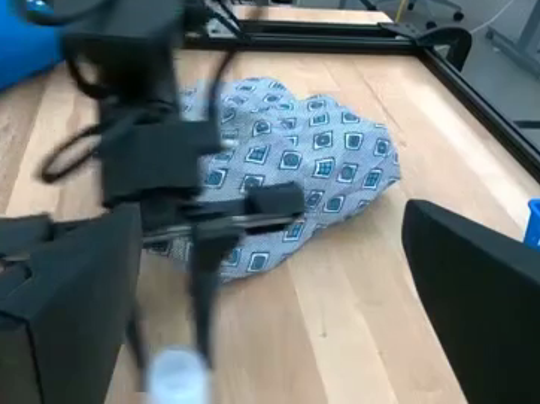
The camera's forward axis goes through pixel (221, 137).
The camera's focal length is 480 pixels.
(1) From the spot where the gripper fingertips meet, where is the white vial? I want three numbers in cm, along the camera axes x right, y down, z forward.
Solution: [-3.3, 10.8, 16.1]
